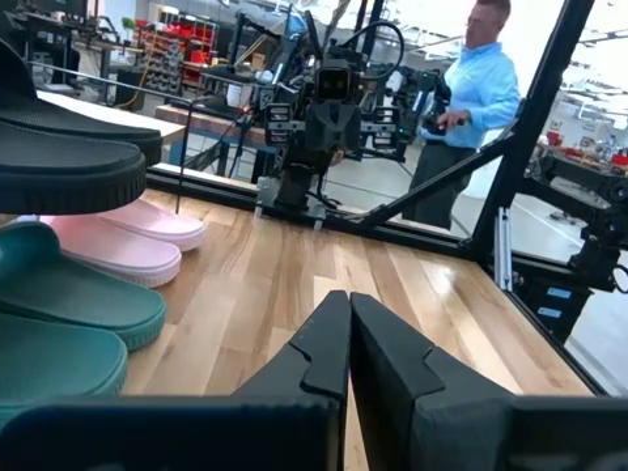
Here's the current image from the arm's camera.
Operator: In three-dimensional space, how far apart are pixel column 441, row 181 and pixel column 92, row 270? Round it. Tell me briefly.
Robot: Estimated: 55 cm.
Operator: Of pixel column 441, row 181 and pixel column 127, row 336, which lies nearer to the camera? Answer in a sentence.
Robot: The nearer one is pixel column 127, row 336.
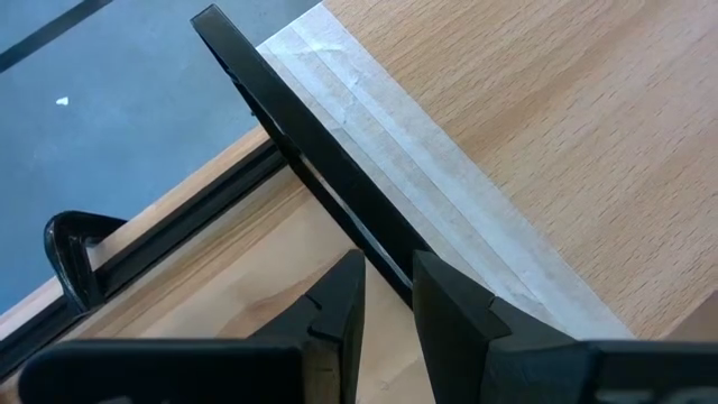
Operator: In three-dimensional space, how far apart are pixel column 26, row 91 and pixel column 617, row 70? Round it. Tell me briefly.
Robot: Estimated: 159 cm.
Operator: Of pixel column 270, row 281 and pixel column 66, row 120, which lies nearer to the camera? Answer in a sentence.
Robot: The nearer one is pixel column 270, row 281.
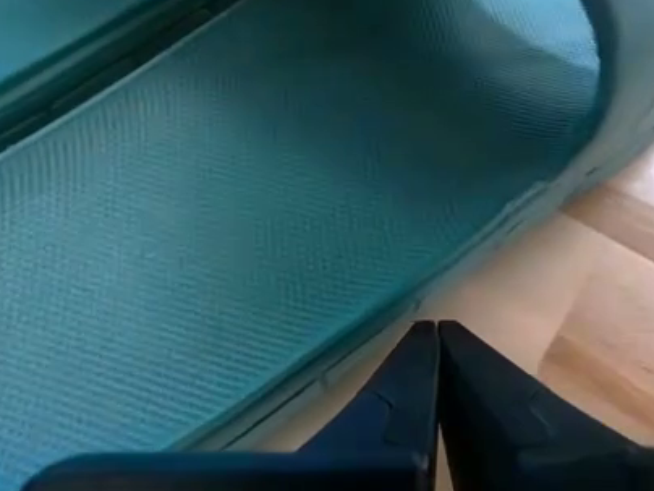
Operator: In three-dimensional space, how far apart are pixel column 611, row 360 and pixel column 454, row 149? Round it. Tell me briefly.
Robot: Estimated: 7 cm.
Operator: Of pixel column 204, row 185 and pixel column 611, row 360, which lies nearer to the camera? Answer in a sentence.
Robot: The nearer one is pixel column 611, row 360.
